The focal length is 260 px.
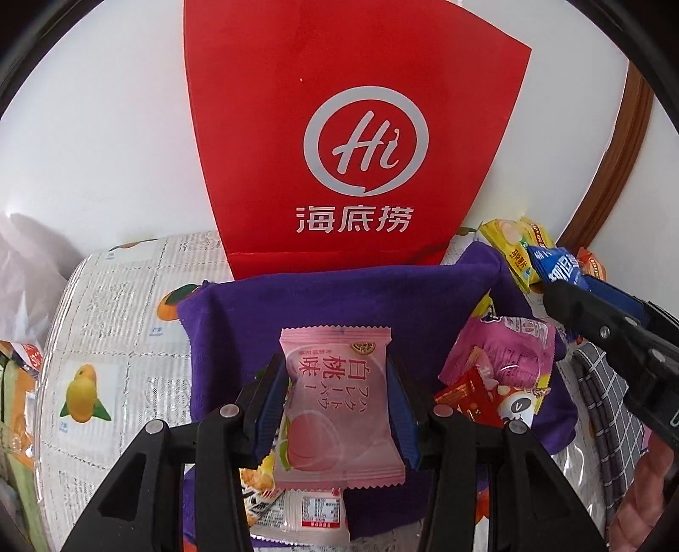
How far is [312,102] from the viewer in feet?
0.397

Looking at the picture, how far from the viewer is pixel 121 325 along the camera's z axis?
8.41 inches

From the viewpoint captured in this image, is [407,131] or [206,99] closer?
[206,99]

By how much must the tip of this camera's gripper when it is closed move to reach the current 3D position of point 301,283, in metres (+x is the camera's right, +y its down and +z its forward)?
(-0.029, -0.045, 0.099)

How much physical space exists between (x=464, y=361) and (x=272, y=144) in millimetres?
225

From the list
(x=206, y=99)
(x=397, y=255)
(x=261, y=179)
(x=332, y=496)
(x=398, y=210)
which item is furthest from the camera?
(x=397, y=255)

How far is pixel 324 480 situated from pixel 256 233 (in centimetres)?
18.3

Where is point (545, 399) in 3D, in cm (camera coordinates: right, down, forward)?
(20.6, 10.2, 17.8)

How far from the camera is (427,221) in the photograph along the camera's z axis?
0.214 metres

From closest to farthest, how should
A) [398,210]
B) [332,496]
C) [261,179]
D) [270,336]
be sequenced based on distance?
[332,496] → [261,179] → [398,210] → [270,336]

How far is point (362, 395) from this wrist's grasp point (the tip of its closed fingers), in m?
0.031

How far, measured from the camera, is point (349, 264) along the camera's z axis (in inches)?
9.72

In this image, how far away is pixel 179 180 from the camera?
251 mm

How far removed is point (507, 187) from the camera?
333 mm

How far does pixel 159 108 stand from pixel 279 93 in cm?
18.5

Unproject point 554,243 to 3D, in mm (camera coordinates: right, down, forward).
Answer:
(550, -131, 471)

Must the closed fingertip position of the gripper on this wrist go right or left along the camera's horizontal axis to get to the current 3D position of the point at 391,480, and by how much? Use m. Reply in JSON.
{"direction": "right", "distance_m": 0.022}

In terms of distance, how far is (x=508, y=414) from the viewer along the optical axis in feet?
0.474

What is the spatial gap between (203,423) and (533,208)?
1.839ft

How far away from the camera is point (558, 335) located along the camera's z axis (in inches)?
8.32

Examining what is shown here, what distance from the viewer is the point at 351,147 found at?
0.493ft

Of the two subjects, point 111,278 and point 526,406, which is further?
point 111,278

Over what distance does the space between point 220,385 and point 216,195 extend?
0.469 feet

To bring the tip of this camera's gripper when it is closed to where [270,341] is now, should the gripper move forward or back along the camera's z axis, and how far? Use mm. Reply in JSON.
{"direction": "forward", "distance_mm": 90}

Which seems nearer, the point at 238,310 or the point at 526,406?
the point at 526,406

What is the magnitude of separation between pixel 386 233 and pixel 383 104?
0.378 feet

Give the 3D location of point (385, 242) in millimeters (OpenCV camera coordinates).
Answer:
(46, -48, 231)
